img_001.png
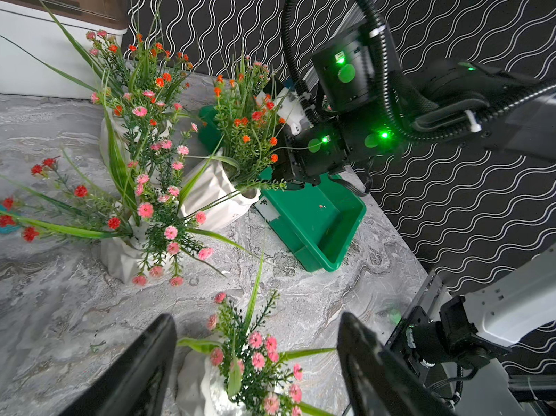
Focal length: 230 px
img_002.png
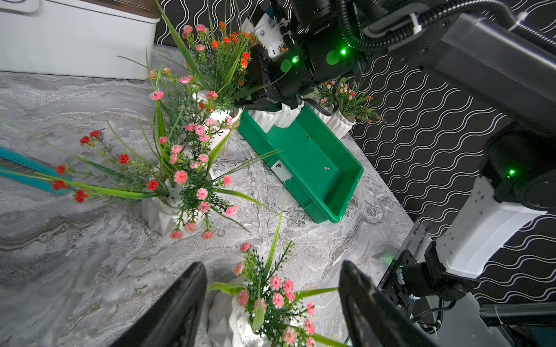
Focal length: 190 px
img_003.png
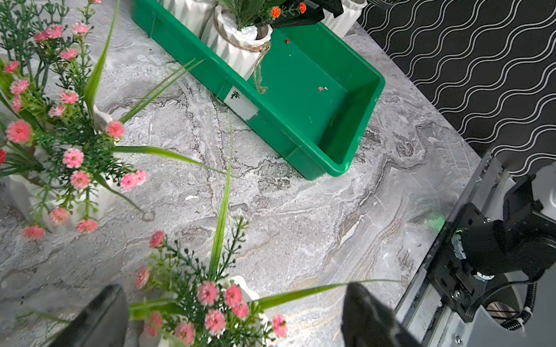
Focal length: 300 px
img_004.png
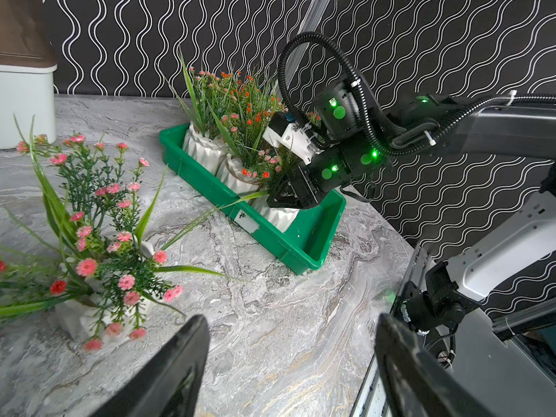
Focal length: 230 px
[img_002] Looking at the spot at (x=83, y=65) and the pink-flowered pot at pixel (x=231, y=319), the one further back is the spot at (x=83, y=65).
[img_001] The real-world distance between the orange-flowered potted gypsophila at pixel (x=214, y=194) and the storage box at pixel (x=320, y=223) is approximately 13.8 inches.
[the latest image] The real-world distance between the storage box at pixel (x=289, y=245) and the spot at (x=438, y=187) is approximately 21.3 inches.
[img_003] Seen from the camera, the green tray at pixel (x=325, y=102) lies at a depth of 21.0 inches.
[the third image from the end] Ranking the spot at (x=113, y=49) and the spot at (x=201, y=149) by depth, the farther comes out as the spot at (x=113, y=49).
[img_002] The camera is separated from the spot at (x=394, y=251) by 21.4 inches.
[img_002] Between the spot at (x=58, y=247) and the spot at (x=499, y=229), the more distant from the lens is the spot at (x=499, y=229).
